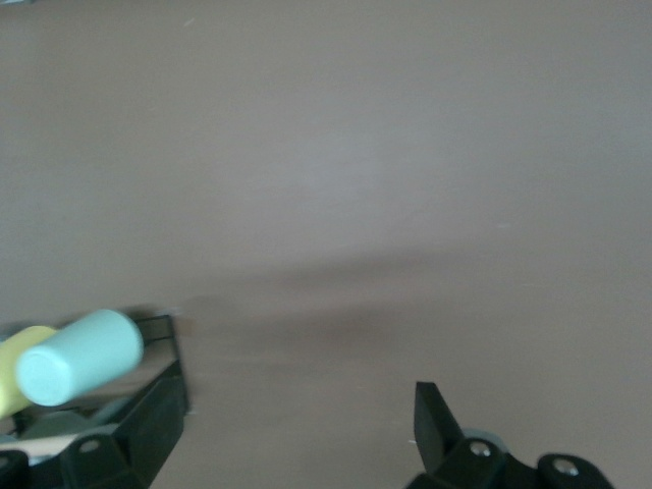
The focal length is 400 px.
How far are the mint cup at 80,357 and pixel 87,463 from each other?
0.32 meters.
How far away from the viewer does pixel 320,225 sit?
0.49 meters.
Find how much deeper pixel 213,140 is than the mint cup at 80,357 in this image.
0.12 meters.
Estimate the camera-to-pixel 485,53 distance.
0.46 meters.
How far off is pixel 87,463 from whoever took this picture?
0.10 meters.
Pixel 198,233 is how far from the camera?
0.50 meters.
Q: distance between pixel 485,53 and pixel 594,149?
0.17 meters.
